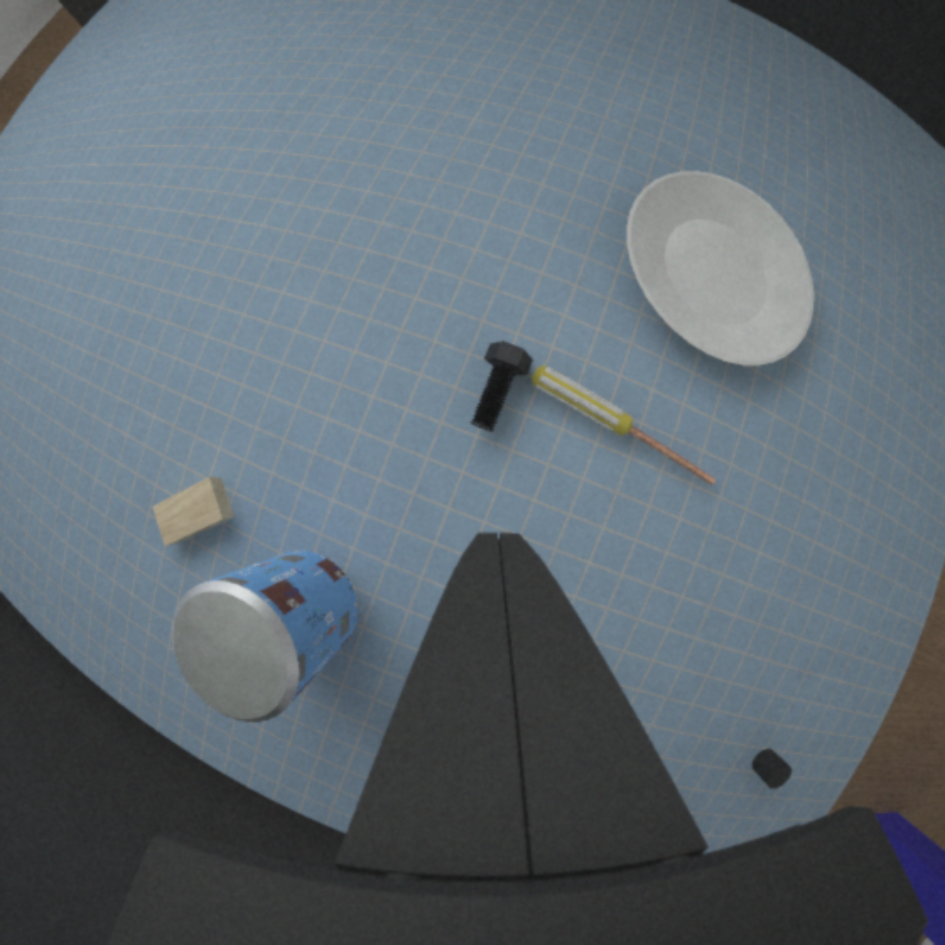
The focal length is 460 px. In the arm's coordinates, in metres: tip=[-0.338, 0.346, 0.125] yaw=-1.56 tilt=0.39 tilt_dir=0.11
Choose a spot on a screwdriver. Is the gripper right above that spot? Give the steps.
Screwdriver: pixel (603, 412)
Spot straight below the gripper: (493, 512)
Offset right in the image ≈ 0.065 m
Offset up in the image ≈ 0.064 m
Image right, in the arm's axes = (cos(yaw), sin(yaw)) = (cos(-1.56), sin(-1.56)) = (0.011, -1.000)
Image up, in the arm's axes = (-sin(yaw), cos(yaw)) = (1.000, 0.011)
Move = offset right × image right + offset up × image up = 0.065 × (0.011, -1.000) + 0.064 × (1.000, 0.011) = (0.065, -0.064) m
New position = tip + move = (-0.338, 0.346) + (0.065, -0.064) = (-0.273, 0.282) m
Distance to move = √(0.065² + (-0.064)²) = 0.091 m
Lined up (within 0.02 m)? 0.091 ≥ 0.02, so no
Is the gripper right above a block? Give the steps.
Block: pixel (193, 510)
Spot straight below the gripper: (493, 512)
Offset right in the image ≈ -0.209 m
Offset up in the image ≈ -0.008 m
Image right, in the arm's axes = (cos(yaw), sin(yaw)) = (cos(-1.56), sin(-1.56)) = (0.011, -1.000)
Image up, in the arm's axes = (-sin(yaw), cos(yaw)) = (1.000, 0.011)
Move = offset right × image right + offset up × image up = -0.209 × (0.011, -1.000) + (-0.008) × (1.000, 0.011) = (-0.010, 0.209) m
New position = tip + move = (-0.338, 0.346) + (-0.010, 0.209) = (-0.348, 0.555) m
Distance to move = √((-0.010)² + 0.209²) = 0.209 m
Lined up (within 0.02 m)? 0.209 ≥ 0.02, so no
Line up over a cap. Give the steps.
Cap: pixel (772, 768)
Spot straight below the gripper: (493, 512)
Offset right in the image ≈ 0.228 m
Offset up in the image ≈ -0.199 m
Image right, in the arm's axes = (cos(yaw), sin(yaw)) = (cos(-1.56), sin(-1.56)) = (0.011, -1.000)
Image up, in the arm's axes = (-sin(yaw), cos(yaw)) = (1.000, 0.011)
Move = offset right × image right + offset up × image up = 0.228 × (0.011, -1.000) + (-0.199) × (1.000, 0.011) = (-0.196, -0.230) m
New position = tip + move = (-0.338, 0.346) + (-0.196, -0.230) = (-0.534, 0.116) m
Distance to move = √((-0.196)² + (-0.230)²) = 0.302 m
Lined up before the move (within 0.02 m)? 0.302 ≥ 0.02, so no
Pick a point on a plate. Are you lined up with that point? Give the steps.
Plate: pixel (721, 267)
Spot straight below the gripper: (493, 512)
Offset right in the image ≈ 0.165 m
Offset up in the image ≈ 0.182 m
Image right, in the arm's axes = (cos(yaw), sin(yaw)) = (cos(-1.56), sin(-1.56)) = (0.011, -1.000)
Image up, in the arm's axes = (-sin(yaw), cos(yaw)) = (1.000, 0.011)
Move = offset right × image right + offset up × image up = 0.165 × (0.011, -1.000) + 0.182 × (1.000, 0.011) = (0.184, -0.163) m
New position = tip + move = (-0.338, 0.346) + (0.184, -0.163) = (-0.154, 0.183) m
Distance to move = √(0.184² + (-0.163)²) = 0.246 m
Lined up (within 0.02 m)? 0.246 ≥ 0.02, so no
